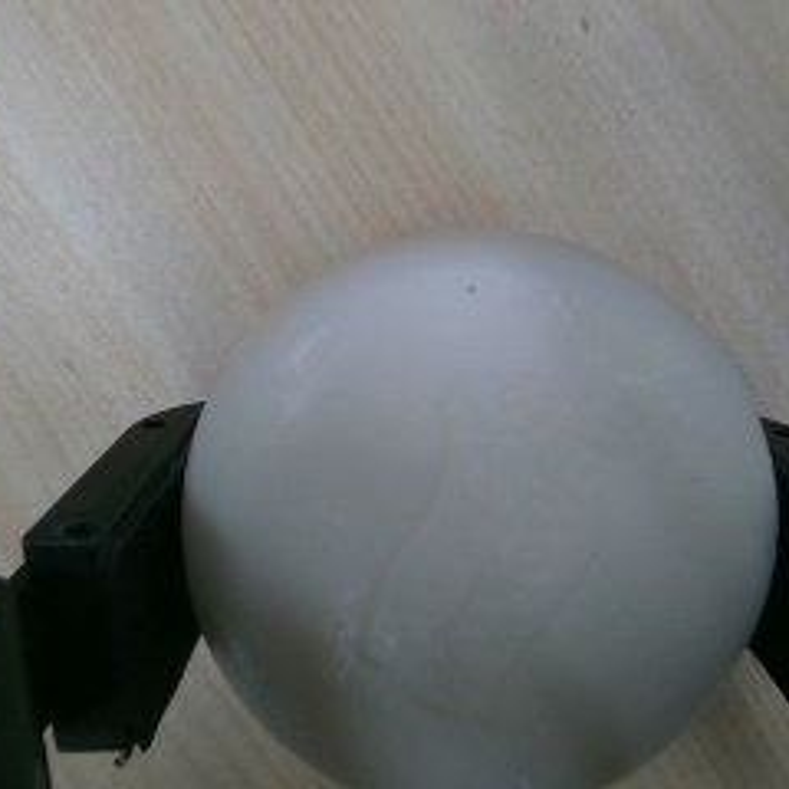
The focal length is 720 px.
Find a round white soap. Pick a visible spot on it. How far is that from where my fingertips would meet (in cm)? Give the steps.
Where the fingertips would meet: pixel (443, 435), depth ≈ 11.2 cm
Round white soap: pixel (481, 484), depth ≈ 6.7 cm
Forward = object depth − fingertip depth = 6.7 − 11.2 = -4.5 cm
Right of the fingertips ≈ 0.0 cm
Down from the fingertips ≈ 0.2 cm
Straight-line distance = √(forward² + right² + down²) = √((-4.5)² + 0.0² + 0.2²) = 4.5 cm
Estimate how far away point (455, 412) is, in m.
0.067
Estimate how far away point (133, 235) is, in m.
0.111
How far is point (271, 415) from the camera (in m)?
0.070
